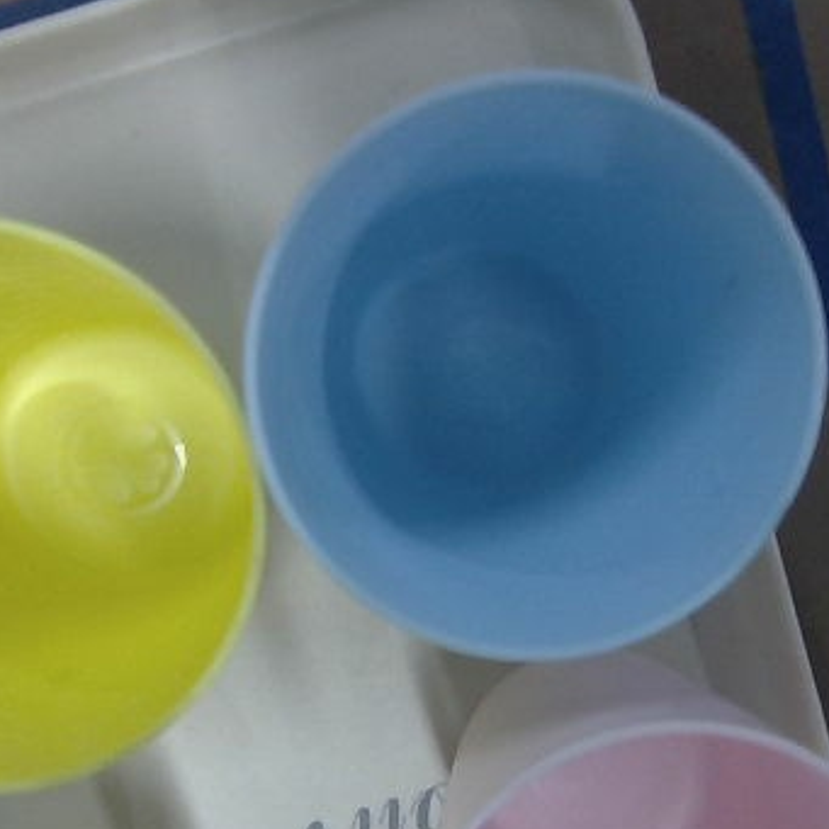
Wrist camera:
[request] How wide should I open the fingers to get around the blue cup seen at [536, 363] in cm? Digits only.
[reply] 7.5
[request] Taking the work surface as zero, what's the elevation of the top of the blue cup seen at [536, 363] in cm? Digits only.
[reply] 8.5
